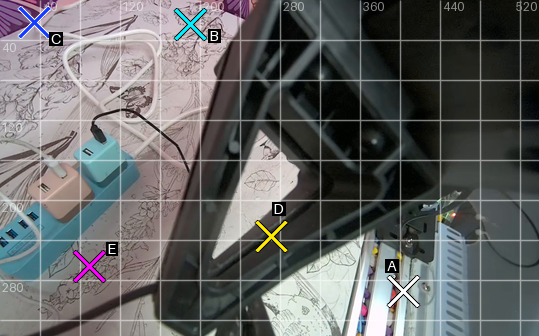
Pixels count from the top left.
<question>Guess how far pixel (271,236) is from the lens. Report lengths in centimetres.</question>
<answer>about 7.8 centimeters</answer>
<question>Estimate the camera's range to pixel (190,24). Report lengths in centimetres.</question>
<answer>about 54.8 centimeters</answer>
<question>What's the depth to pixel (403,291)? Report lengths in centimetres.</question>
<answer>about 30.9 centimeters</answer>
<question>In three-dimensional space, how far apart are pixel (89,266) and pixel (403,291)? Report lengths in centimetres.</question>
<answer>about 36.4 centimeters</answer>
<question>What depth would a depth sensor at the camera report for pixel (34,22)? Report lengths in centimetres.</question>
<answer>about 47.5 centimeters</answer>
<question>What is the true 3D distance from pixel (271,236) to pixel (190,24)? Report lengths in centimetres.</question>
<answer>about 60.4 centimeters</answer>
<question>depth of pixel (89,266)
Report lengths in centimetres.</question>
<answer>about 24.9 centimeters</answer>
